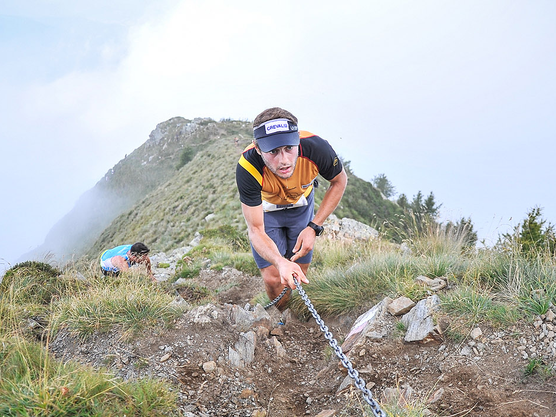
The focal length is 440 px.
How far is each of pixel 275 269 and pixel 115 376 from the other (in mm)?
2618

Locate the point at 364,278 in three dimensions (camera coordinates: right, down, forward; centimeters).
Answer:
(115, 93, 592)

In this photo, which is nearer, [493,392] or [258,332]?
[493,392]

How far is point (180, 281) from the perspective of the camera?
910 centimetres

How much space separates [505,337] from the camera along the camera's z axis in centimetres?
420

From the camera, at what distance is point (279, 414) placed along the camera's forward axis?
396 centimetres

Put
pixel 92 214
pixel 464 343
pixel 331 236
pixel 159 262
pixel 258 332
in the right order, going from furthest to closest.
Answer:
pixel 92 214 → pixel 159 262 → pixel 331 236 → pixel 258 332 → pixel 464 343

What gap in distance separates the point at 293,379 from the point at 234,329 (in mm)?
1029

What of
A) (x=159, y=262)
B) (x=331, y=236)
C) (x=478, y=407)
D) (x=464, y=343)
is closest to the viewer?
(x=478, y=407)

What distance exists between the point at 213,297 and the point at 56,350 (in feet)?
9.76

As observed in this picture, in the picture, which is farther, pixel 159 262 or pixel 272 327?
pixel 159 262

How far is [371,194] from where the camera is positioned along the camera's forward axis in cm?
3939

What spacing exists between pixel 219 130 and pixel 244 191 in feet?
210

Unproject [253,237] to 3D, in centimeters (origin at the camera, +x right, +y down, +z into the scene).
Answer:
(-28, 34, 511)

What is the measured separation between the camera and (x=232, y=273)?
945 cm

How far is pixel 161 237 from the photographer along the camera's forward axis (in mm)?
29426

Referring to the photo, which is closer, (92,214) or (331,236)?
(331,236)

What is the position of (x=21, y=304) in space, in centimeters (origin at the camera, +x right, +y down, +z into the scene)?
(-326, 122, 572)

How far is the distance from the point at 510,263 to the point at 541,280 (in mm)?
395

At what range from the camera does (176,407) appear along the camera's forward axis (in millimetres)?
3473

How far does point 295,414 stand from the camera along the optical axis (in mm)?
3954

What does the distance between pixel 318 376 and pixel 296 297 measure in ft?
5.33

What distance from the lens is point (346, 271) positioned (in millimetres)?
6328
